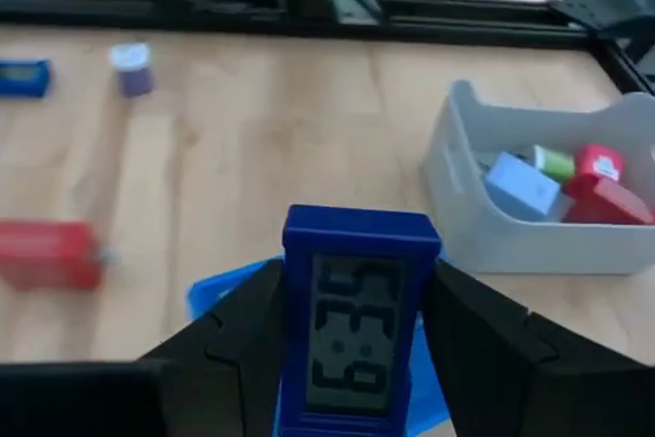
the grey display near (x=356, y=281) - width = 2 centimeters
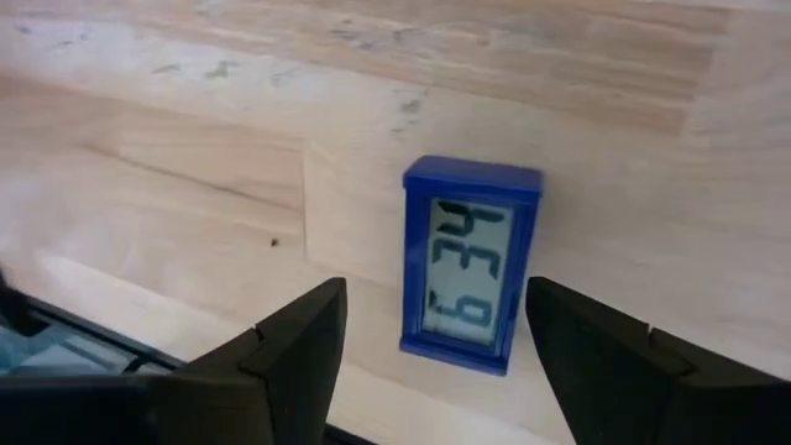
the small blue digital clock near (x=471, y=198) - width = 3 centimeters
